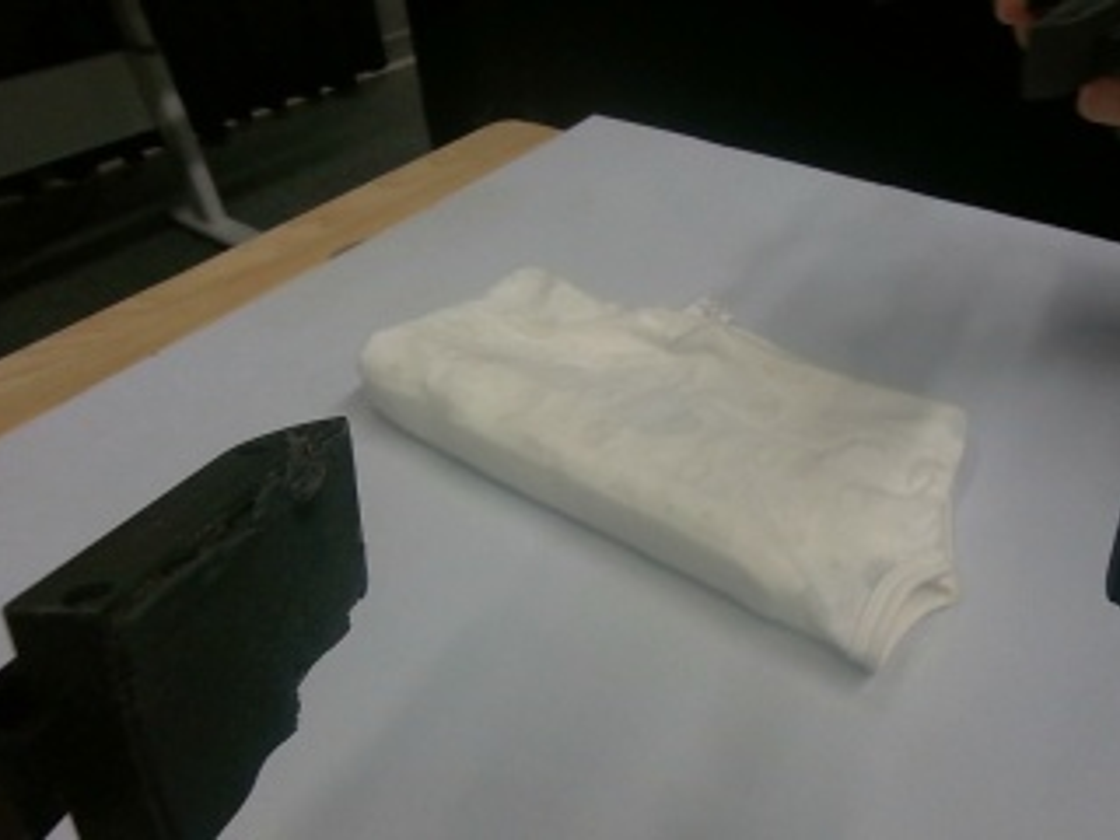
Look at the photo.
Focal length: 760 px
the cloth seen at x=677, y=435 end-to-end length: 25.5 cm
